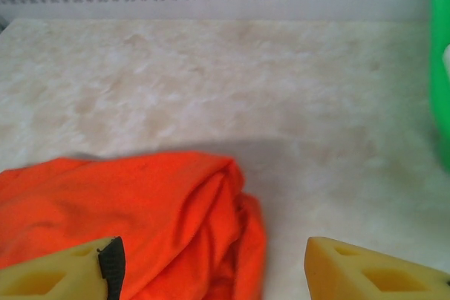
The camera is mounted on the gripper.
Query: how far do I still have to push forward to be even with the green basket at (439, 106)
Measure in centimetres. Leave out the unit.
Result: 12.3
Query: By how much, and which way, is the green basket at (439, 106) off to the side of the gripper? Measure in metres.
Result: 0.159 to the right
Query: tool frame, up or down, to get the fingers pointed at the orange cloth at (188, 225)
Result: down
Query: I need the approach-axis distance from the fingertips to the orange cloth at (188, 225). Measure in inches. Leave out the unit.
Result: 4.3
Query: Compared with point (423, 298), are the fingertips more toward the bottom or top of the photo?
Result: top
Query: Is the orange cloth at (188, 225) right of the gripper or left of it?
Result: left
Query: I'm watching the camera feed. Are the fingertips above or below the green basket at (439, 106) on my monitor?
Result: below
